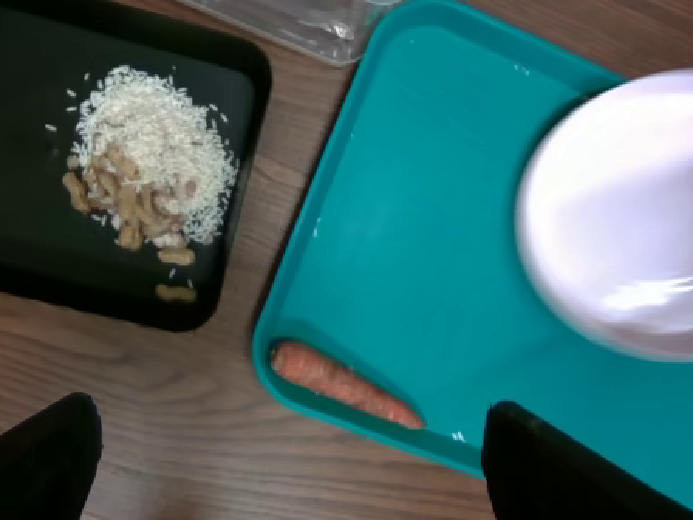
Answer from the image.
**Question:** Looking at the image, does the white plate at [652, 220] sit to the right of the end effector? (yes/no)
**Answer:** yes

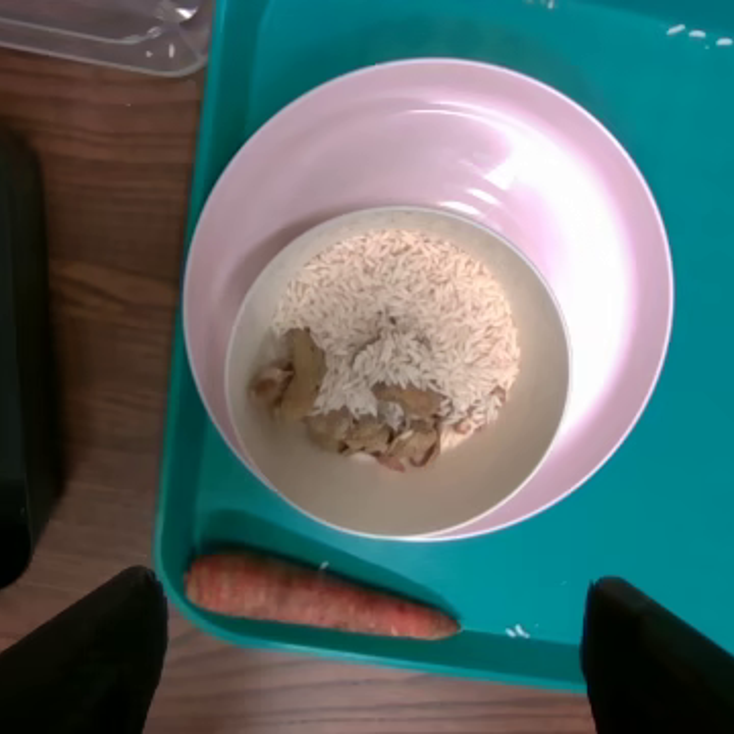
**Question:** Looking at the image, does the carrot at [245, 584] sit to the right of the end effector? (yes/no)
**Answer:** no

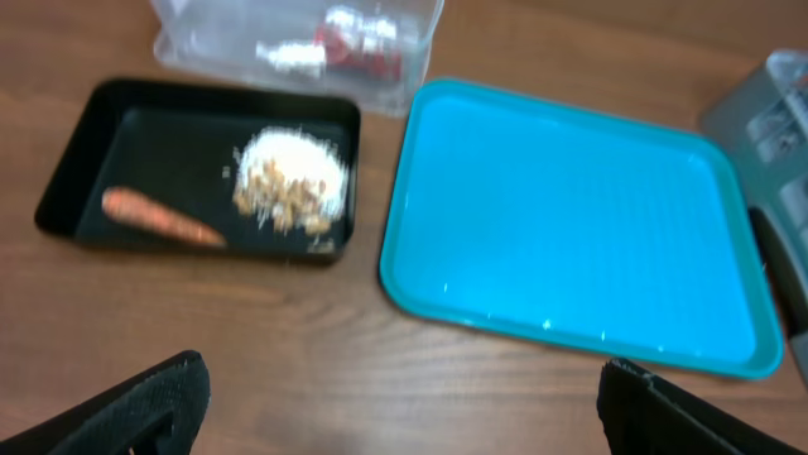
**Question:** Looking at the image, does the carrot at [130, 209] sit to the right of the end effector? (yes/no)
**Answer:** no

